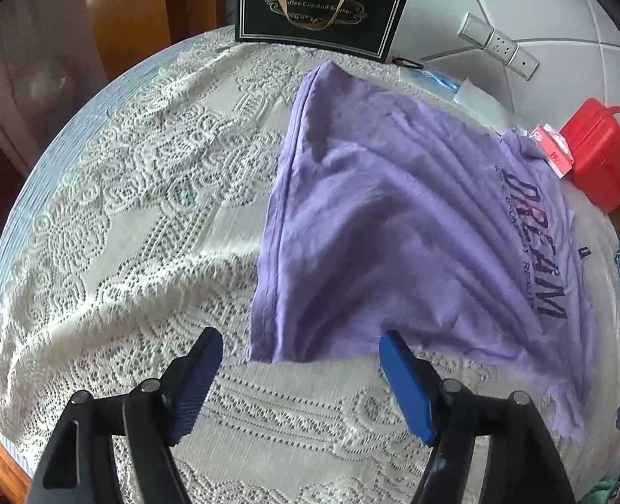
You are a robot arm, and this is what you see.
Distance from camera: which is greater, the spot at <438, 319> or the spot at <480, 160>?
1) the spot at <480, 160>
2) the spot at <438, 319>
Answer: 1
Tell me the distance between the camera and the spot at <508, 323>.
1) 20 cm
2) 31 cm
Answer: 1
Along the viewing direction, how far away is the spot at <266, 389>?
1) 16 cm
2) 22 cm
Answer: 1
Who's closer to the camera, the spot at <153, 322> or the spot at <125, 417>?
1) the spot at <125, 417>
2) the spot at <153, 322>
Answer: 1
